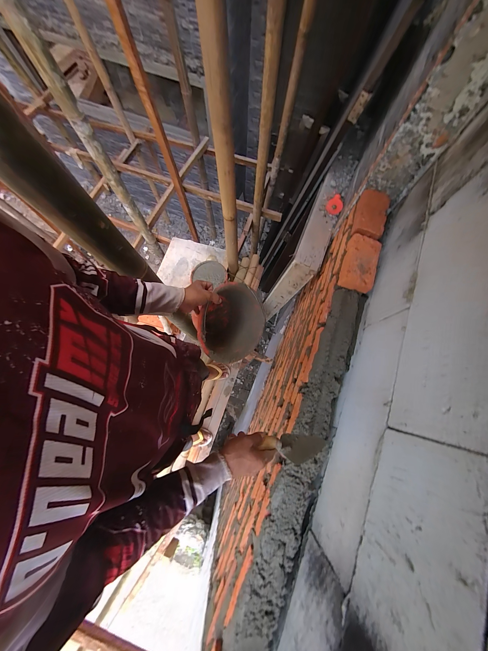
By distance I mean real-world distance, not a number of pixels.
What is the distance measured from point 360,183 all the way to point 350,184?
0.399 meters

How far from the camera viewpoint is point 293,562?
1.788 ft

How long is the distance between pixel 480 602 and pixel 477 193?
68.2 centimetres

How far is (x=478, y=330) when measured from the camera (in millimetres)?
339

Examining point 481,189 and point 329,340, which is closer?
point 481,189

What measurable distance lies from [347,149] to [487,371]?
148.3cm

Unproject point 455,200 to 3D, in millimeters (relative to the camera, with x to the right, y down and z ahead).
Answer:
(527, -310, 523)

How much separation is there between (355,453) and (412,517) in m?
0.203

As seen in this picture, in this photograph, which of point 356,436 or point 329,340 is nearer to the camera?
point 356,436

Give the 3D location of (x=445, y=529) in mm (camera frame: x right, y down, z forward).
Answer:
(269, 273, 280)

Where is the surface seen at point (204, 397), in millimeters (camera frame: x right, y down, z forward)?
(-250, 458, 1334)

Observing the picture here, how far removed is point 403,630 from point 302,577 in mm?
338

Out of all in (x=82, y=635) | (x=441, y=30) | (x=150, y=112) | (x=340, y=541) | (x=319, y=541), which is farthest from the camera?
(x=150, y=112)

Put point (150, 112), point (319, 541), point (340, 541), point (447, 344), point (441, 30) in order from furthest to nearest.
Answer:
point (150, 112), point (441, 30), point (319, 541), point (340, 541), point (447, 344)

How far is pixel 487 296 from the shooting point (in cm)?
35.0

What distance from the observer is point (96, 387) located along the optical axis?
19.2cm

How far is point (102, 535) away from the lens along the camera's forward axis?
287 mm

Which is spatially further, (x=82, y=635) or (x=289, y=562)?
(x=82, y=635)

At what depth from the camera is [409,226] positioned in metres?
0.692

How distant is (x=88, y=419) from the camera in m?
0.186

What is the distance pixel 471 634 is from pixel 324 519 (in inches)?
13.91

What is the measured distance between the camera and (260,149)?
125.8 centimetres

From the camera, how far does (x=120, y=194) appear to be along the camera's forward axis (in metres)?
1.272
